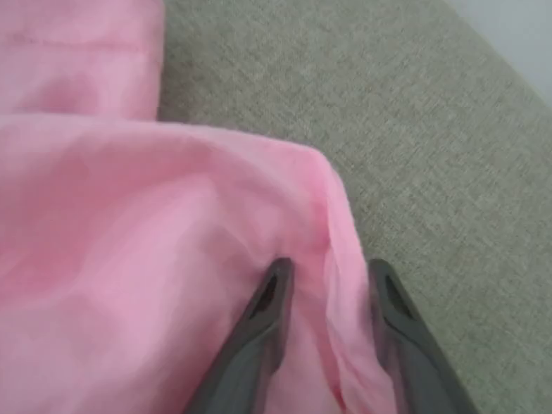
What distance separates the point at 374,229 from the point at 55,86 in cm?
10.6

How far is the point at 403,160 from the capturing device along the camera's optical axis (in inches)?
5.34

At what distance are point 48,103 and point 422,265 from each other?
12.7 centimetres

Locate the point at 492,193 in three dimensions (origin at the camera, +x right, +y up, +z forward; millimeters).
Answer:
(94, 6, 140)

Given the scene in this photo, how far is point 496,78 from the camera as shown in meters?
0.16

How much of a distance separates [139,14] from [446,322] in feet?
0.47

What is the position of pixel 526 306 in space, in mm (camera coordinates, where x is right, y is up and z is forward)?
(102, -41, 126)

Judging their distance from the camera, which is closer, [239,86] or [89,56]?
[89,56]

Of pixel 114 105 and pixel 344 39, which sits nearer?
pixel 114 105

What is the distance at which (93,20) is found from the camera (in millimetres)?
110

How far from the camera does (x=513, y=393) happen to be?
114 mm

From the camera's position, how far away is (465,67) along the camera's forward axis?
0.16m

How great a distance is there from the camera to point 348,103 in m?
0.14

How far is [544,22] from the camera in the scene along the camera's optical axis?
9.41 inches

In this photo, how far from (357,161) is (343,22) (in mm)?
67

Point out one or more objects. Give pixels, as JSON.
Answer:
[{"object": "garment", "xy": [93, 219]}]

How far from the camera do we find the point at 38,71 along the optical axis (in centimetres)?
10.6

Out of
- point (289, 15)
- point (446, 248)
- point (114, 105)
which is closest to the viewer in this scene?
point (114, 105)
